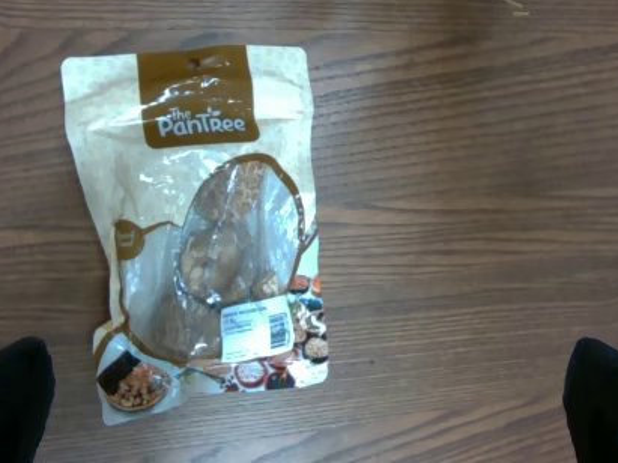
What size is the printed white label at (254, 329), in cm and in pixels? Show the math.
Real span ≈ 4.6 cm
Edges: (222, 336), (291, 322)
Span in pixels = √((291 − 222)² + (336 − 322)²) = 70 px
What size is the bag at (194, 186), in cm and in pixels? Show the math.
Real span ≈ 21.5 cm
Edges: (184, 52), (211, 392)
Span in pixels = √((211 − 184)² + (392 − 52)²) = 341 px
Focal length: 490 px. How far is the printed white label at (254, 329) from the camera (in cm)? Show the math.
Distance = focal length × real span ÷ span in pixels = 490 × 4.6 ÷ 70 = 32.2 cm
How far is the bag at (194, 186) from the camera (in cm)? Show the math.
Distance = focal length × real span ÷ span in pixels = 490 × 21.5 ÷ 341 = 30.9 cm
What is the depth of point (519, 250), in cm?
37.5
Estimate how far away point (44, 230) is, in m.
0.31
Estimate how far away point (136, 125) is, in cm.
28.6
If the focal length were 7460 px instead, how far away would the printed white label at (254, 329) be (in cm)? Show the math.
Distance = focal length × real span ÷ span in pixels = 7460 × 4.6 ÷ 70 = 490.2 cm
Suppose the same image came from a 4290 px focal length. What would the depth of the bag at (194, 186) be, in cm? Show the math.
Distance = focal length × real span ÷ span in pixels = 4290 × 21.5 ÷ 341 = 270.5 cm
